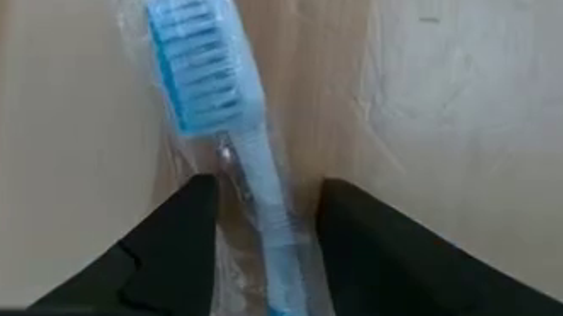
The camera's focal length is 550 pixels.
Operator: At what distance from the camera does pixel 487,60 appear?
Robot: Estimated at 97 mm.
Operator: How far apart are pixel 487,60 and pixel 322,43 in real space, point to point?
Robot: Somewhere around 28 mm.
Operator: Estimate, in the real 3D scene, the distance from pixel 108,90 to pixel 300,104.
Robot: 34 mm
